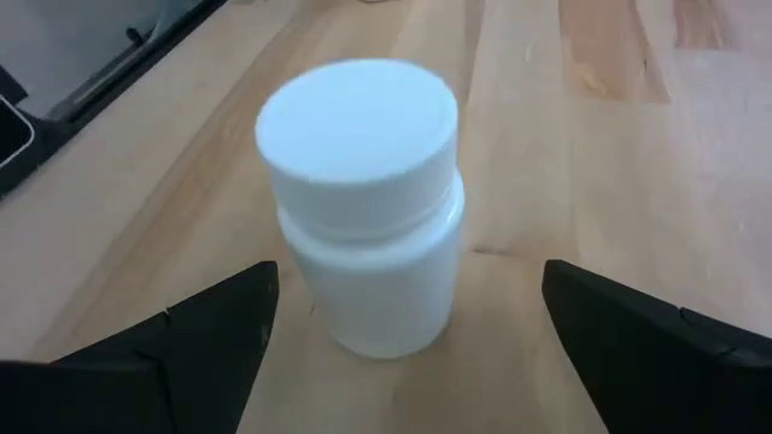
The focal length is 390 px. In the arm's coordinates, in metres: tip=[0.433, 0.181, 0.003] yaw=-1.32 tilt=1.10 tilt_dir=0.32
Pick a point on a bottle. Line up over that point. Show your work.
Bottle: pixel (362, 205)
Where the gripper would land: (422, 280)
Offset right in the picture ≈ -0.006 m
Offset up in the picture ≈ -0.017 m, after correcting for the viewing angle (in raw pixels, the point is above the landing spot)
Picture right, in the arm's axes = (cos(yaw), sin(yaw)) = (cos(-1.32), sin(-1.32)) = (0.248, -0.969)
Picture up, in the arm's axes = (-sin(yaw), cos(yaw)) = (0.969, 0.248)
Move = offset right × picture right + offset up × picture up = -0.006 × (0.248, -0.969) + (-0.017) × (0.969, 0.248) = (-0.018, 0.002) m
Target = tip + move = (0.433, 0.181) + (-0.018, 0.002) = (0.415, 0.183) m
Distance to move = √((-0.018)² + 0.002²) = 0.018 m
Lined up to begin with (within 0.02 m)? 0.018 < 0.02, so yes
